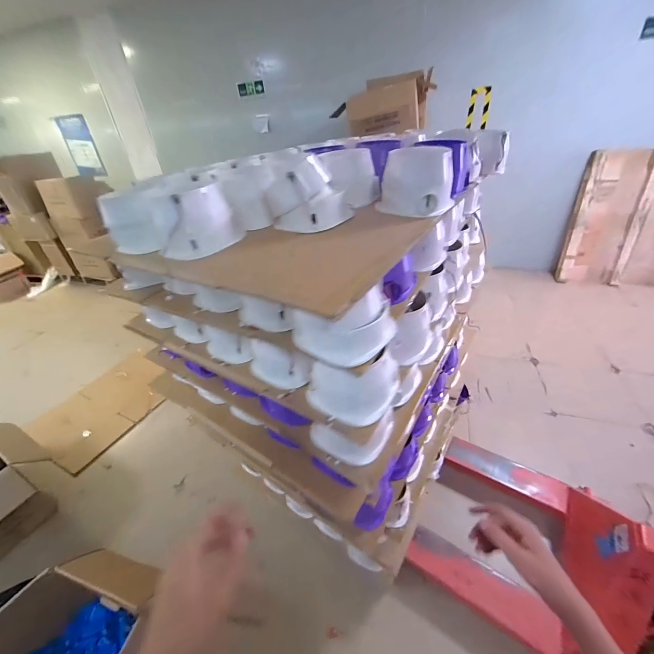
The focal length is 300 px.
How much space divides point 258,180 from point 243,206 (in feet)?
0.193

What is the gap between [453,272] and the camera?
689 millimetres

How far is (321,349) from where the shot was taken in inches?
16.40

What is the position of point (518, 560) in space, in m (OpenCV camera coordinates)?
(0.257, 0.313, 0.408)

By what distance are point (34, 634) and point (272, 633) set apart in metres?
0.787

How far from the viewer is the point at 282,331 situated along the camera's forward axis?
0.496m

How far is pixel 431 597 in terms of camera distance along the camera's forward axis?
1179mm

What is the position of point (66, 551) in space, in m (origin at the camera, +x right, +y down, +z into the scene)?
(-1.288, 1.111, 1.503)

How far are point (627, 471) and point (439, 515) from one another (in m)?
0.968

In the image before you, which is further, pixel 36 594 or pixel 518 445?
pixel 518 445

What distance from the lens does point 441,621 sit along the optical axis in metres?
1.139

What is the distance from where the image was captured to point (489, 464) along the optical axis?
149.4 cm

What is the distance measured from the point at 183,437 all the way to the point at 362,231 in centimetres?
163.9

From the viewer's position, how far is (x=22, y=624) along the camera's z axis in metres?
0.992

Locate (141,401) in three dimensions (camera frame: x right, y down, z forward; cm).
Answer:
(-131.1, 52.8, 214.8)

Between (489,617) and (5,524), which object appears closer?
(489,617)

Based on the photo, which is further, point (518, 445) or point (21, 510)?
point (518, 445)

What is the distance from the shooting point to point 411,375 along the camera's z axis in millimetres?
612

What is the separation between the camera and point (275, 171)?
592 mm

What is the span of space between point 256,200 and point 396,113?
2.178m

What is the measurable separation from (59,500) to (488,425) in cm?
243.8

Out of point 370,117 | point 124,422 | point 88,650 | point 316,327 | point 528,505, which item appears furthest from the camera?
point 370,117

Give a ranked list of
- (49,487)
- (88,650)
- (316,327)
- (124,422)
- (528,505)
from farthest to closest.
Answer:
(124,422) > (49,487) > (528,505) > (88,650) > (316,327)
